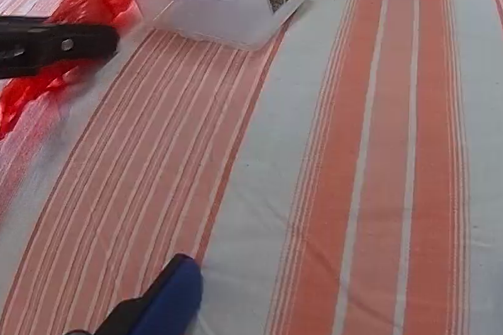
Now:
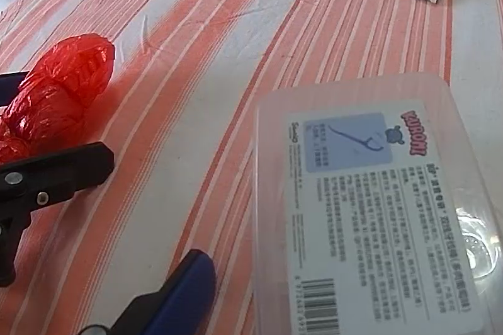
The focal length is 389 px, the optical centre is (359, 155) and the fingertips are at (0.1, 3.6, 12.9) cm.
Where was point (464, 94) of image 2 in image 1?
[273, 93]
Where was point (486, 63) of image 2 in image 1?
[309, 60]
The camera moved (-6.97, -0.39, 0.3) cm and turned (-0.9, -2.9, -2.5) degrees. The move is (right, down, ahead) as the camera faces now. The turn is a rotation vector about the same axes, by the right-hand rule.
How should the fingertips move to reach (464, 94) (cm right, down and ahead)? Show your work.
In image 1: (273, 93)
Lens distortion: small
With the camera's turn undone = (273, 93) rotated by (0.9, 2.9, 2.5) degrees = (296, 84)
Disparity in x = 296 - 464 = -168 px
Pixels from centre = 296 - 359 = -63 px
Depth = (focal length · move right - pixels from centre · move ahead) / disparity = (389 · (-6.97) - (-63) · 0.3) / (-168) = (-2711.33 - (-18.9)) / (-168) = -2692.43 / (-168) = 16.0 cm
Right of the camera ≈ 4.5 cm
Down from the camera ≈ -2.6 cm
From the fingertips = (right, down, depth) - fingertips = (4.5, -2.6, 16.0) - (0.1, 3.6, 12.9) = (4.4, -6.2, 3.1) cm
Between the fingers? no
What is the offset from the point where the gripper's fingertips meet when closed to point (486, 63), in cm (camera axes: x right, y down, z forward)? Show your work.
In image 1: (309, 60)
Lens distortion: small
With the camera's turn undone = (309, 60) rotated by (0.9, 2.9, 2.5) degrees = (333, 52)
Disparity in x = 333 - 486 = -153 px
Pixels from centre = 333 - 359 = -26 px
Depth = (focal length · move right - pixels from centre · move ahead) / disparity = (389 · (-6.97) - (-26) · 0.3) / (-153) = (-2711.33 - (-7.8)) / (-153) = -2703.53 / (-153) = 17.7 cm
Right of the camera ≈ 6.1 cm
Down from the camera ≈ -4.4 cm
From the fingertips = (right, down, depth) - fingertips = (6.1, -4.4, 17.7) - (0.1, 3.6, 12.9) = (6.0, -8.0, 4.8) cm
Between the fingers? no
